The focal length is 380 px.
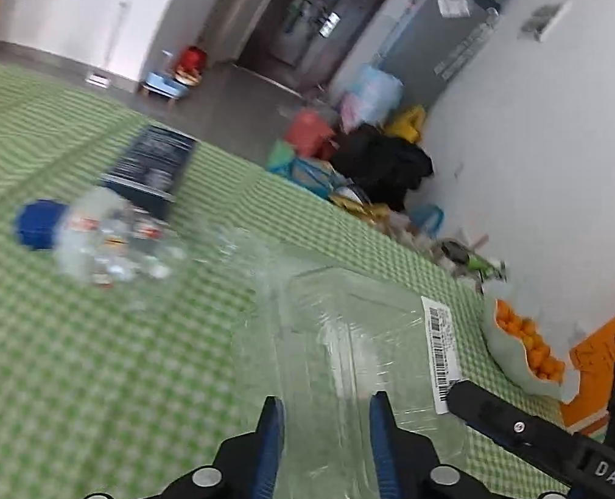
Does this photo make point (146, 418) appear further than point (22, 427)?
Yes

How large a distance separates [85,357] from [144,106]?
2621 mm

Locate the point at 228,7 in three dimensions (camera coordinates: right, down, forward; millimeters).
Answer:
(-843, -2607, 3330)

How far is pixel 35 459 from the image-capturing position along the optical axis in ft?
0.466

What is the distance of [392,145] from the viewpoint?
1818mm

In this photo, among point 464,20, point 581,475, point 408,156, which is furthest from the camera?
point 464,20

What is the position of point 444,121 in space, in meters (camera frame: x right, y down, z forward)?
(0.998, -0.988, 2.572)

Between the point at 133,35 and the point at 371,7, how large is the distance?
3.169 meters

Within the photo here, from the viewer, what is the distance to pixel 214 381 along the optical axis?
0.804 ft

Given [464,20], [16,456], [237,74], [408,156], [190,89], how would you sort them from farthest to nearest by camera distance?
[237,74]
[190,89]
[464,20]
[408,156]
[16,456]

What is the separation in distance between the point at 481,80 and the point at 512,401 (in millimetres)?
2521

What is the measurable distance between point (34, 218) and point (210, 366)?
0.633 feet

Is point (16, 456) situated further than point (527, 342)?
No

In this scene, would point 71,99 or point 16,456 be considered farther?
point 71,99

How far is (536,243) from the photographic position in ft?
3.685

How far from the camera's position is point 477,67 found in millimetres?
2437

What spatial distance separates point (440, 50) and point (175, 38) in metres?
2.120

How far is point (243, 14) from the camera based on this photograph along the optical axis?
150.79 inches

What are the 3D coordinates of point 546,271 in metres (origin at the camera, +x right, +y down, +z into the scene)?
(0.747, 0.042, 1.011)

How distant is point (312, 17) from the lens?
13.945 feet

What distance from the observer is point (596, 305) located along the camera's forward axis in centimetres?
76.3

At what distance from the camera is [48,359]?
0.627 feet

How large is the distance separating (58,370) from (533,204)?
146.3 cm
